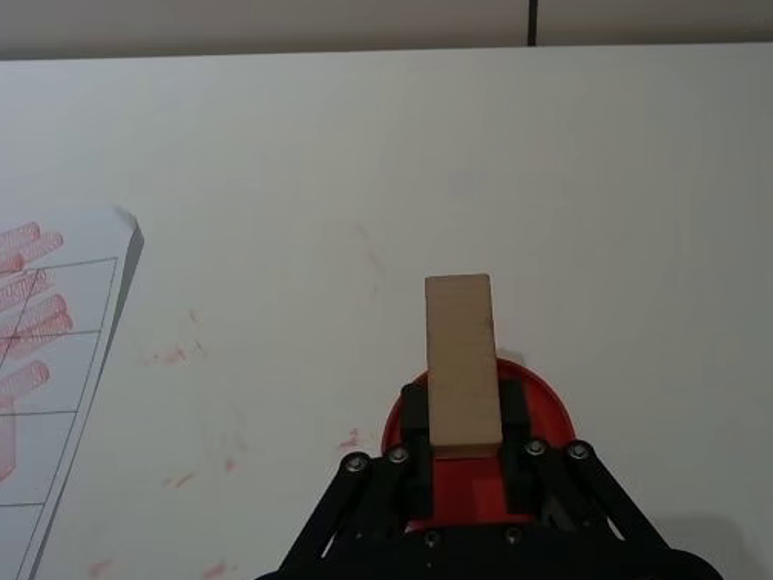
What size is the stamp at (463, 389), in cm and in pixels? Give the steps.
True span ≈ 4.9 cm
Edges: (458, 275), (466, 455)
Span in pixels = √((466 − 458)² + (455 − 275)²) = 180 px
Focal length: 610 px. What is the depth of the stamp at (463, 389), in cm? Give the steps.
Depth = focal length × true span / span in pixels = 610 × 4.9 / 180 = 16.6 cm
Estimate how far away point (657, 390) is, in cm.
21.6
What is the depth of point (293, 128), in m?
0.301
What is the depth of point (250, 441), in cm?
21.8
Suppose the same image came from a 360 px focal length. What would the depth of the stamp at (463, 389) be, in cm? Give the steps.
Depth = focal length × true span / span in pixels = 360 × 4.9 / 180 = 9.8 cm
